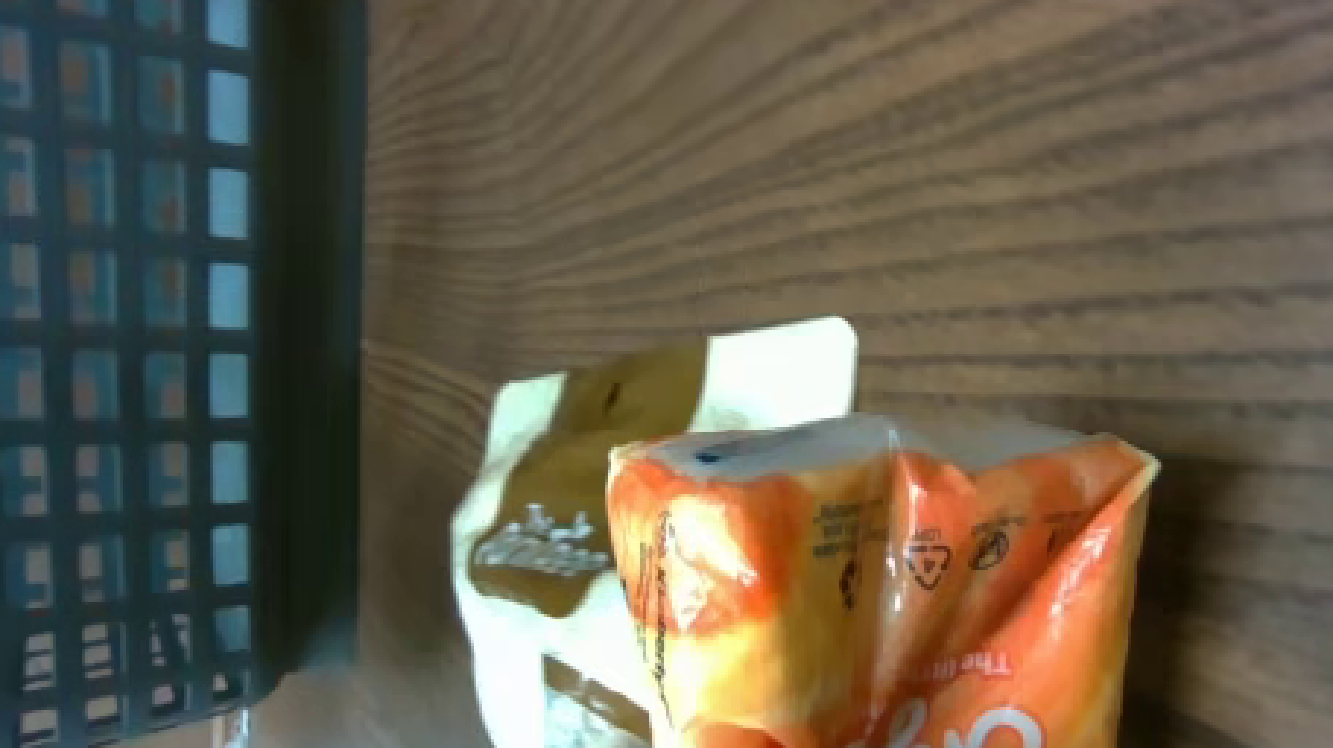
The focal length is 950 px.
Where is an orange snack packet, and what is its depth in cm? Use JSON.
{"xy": [878, 565], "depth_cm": 9.0}
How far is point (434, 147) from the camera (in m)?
0.335
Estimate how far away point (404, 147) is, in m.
0.363
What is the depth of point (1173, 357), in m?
0.118
